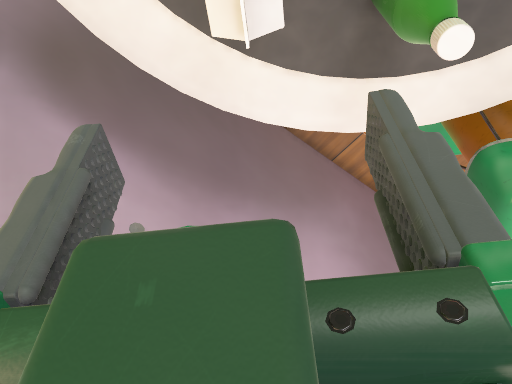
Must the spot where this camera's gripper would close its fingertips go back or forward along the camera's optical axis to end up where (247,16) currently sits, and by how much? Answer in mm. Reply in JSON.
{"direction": "forward", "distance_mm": 129}

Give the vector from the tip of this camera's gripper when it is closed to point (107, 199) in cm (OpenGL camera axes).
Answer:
(-4.6, -2.2, 0.9)

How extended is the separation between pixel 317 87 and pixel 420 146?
45.7 centimetres

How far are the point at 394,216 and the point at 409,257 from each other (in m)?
0.014

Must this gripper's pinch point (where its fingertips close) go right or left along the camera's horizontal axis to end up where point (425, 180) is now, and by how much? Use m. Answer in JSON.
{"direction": "right", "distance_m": 0.050}

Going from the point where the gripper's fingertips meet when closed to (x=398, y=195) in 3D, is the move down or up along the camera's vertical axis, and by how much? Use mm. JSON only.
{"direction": "down", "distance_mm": 21}

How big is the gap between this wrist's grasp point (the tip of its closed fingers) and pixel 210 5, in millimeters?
180

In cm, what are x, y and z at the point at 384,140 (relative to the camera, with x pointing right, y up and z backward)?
(3.8, 1.5, -12.3)

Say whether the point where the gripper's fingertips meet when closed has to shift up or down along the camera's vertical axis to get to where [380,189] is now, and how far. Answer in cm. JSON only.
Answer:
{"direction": "down", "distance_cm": 1.9}

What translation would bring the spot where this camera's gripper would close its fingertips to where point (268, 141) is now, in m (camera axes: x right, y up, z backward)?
(0.046, 0.137, -1.138)

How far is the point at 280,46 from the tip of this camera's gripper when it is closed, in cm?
39.0

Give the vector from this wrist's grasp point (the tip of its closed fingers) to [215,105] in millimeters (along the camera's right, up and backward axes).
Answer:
(-49, 99, -418)

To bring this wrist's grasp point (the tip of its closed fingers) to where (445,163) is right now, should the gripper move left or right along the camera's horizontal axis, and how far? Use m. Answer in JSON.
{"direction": "right", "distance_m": 0.057}

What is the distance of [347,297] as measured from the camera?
0.071 meters

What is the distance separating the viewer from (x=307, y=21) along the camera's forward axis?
19.40 inches

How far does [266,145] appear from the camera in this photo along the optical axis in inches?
49.89

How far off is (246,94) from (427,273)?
1.669ft

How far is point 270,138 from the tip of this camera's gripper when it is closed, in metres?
1.172

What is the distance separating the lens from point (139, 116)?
0.936 m

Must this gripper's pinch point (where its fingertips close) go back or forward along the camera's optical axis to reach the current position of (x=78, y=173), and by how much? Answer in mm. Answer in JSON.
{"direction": "back", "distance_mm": 29}
